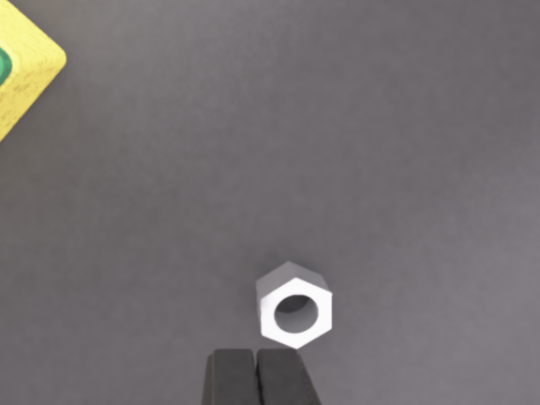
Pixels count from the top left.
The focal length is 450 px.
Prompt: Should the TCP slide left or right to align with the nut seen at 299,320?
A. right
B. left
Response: A. right

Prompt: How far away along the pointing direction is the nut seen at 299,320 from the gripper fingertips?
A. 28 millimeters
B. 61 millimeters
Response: A. 28 millimeters

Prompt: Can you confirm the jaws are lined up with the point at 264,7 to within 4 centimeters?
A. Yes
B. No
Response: B. No

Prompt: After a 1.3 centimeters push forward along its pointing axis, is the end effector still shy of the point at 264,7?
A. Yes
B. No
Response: A. Yes

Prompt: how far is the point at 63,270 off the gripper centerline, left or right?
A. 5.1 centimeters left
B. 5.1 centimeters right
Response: A. 5.1 centimeters left

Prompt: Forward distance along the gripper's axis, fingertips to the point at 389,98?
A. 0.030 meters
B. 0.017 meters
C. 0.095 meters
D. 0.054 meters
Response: A. 0.030 meters

